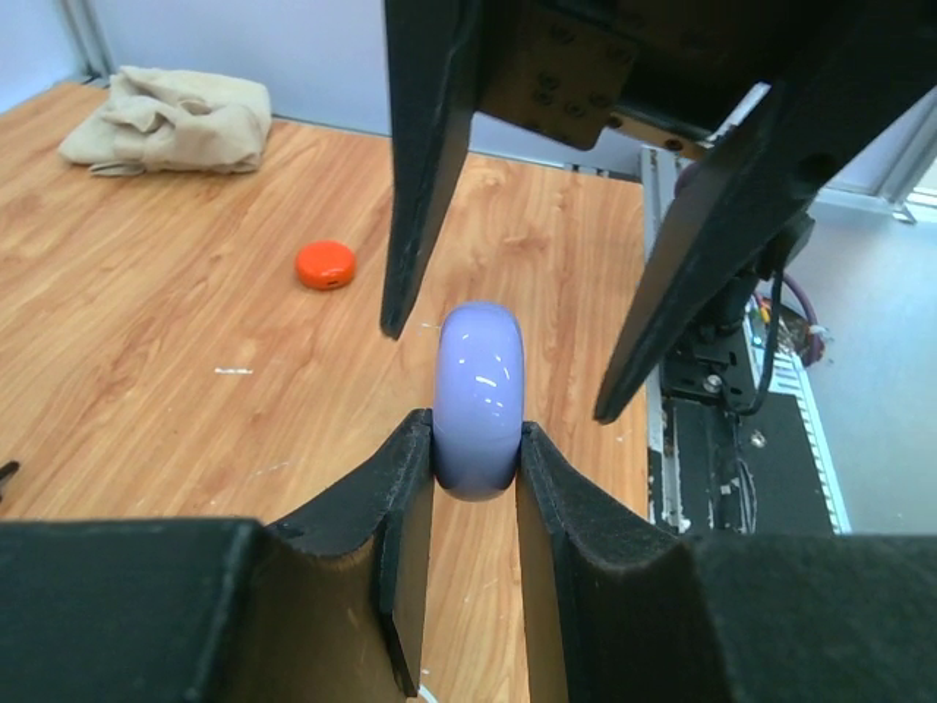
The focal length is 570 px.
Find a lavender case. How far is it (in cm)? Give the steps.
Position in the image: (482, 387)
Edges: (478, 302), (478, 500)
Span in pixels = 500 - 302 = 198 px
Real span ~ 4.7 cm
Distance = focal length * real span / span in pixels = 570 * 4.7 / 198 = 13.5 cm
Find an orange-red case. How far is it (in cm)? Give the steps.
Position in the image: (324, 264)
Edges: (295, 265), (356, 265)
Span in pixels = 356 - 295 = 61 px
Real span ~ 4.9 cm
Distance = focal length * real span / span in pixels = 570 * 4.9 / 61 = 45.8 cm
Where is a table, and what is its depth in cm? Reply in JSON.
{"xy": [177, 368], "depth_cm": 40.0}
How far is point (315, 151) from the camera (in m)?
0.63
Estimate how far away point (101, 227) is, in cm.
50.1
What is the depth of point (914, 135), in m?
0.63
